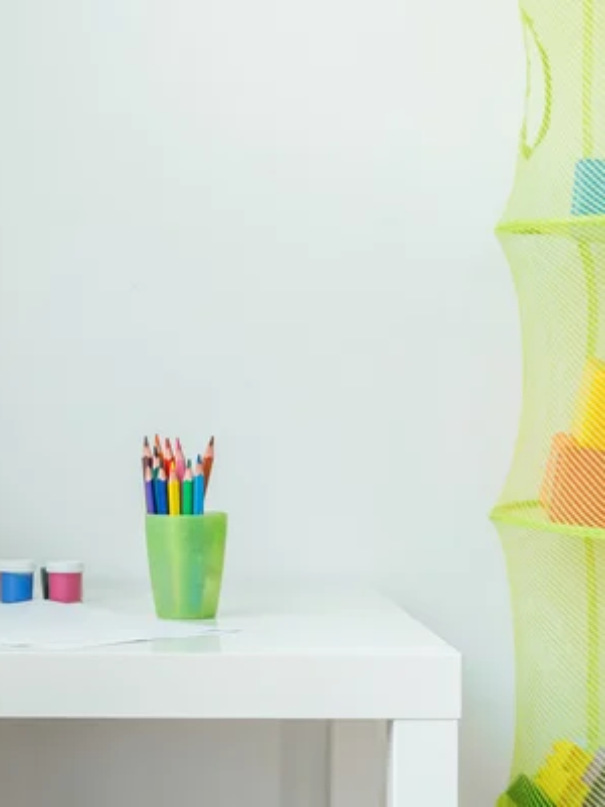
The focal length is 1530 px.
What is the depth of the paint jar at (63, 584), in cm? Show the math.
Edges: (64, 560), (64, 603)
Actual size parallel to the image plane ≈ 4.3 cm
Size in the image = 603 − 560 = 43 px
Distance = focal length × actual size / size in the image = 1530 × 4.3 / 43 = 153.0 cm
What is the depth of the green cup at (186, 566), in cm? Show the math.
Edges: (186, 515), (186, 619)
Actual size parallel to the image plane ≈ 9.6 cm
Size in the image = 619 − 515 = 104 px
Distance = focal length × actual size / size in the image = 1530 × 9.6 / 104 = 141.2 cm
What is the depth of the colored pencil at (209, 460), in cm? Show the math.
Edges: (210, 436), (205, 490)
Actual size parallel to the image plane ≈ 5.0 cm
Size in the image = √((210 − 205)² + (490 − 436)²) = 54 px
Distance = focal length × actual size / size in the image = 1530 × 5.0 / 54 = 141.7 cm
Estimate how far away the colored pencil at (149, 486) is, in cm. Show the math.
Edges: (147, 457), (150, 514)
Actual size parallel to the image plane ≈ 5.3 cm
Size in the image = √((150 − 147)² + (514 − 457)²) = 57 px
Distance = focal length × actual size / size in the image = 1530 × 5.3 / 57 = 142.3 cm
